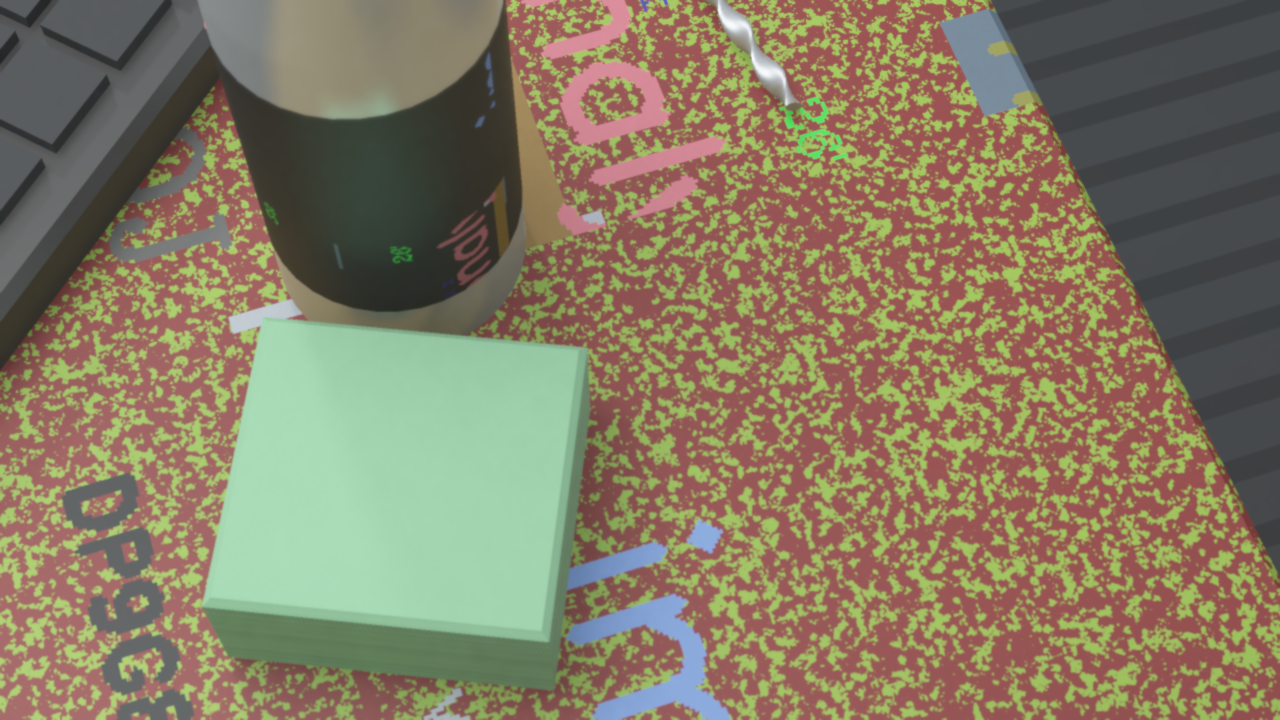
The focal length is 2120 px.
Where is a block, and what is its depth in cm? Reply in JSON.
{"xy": [402, 504], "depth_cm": 31.7}
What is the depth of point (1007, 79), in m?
0.38
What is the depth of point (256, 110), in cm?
29.9
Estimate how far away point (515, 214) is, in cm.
34.6
